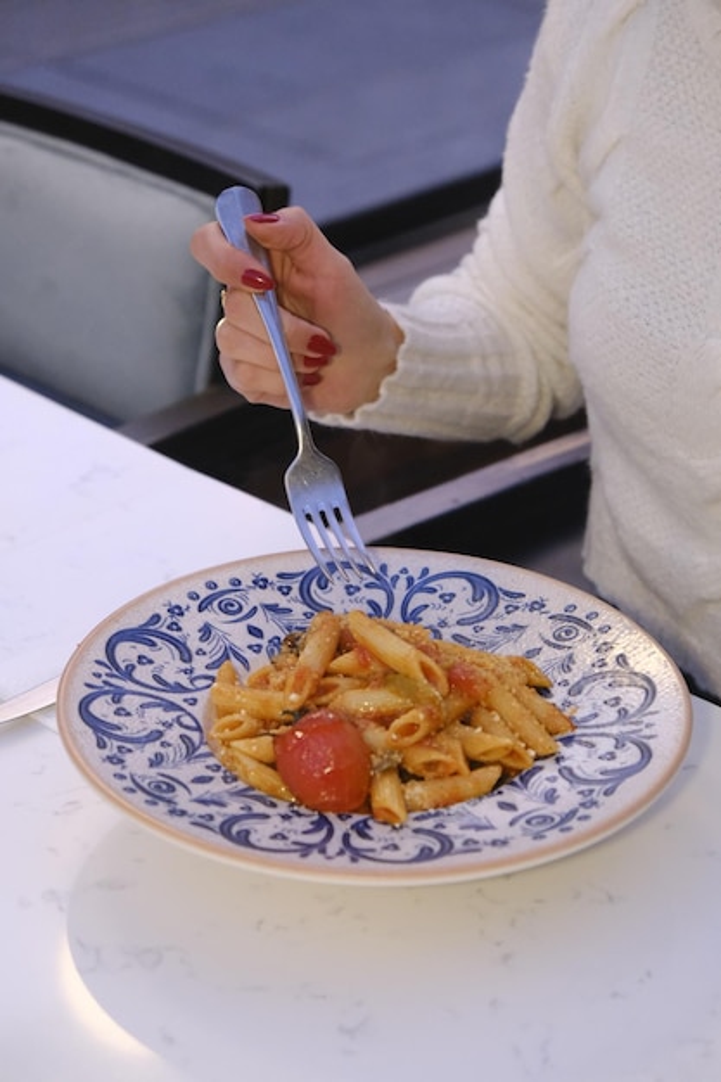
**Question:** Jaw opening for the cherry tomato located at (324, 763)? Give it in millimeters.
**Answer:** roughly 42 mm

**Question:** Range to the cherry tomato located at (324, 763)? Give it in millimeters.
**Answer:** roughly 1001 mm

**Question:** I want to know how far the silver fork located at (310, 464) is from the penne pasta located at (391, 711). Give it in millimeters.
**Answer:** roughly 202 mm

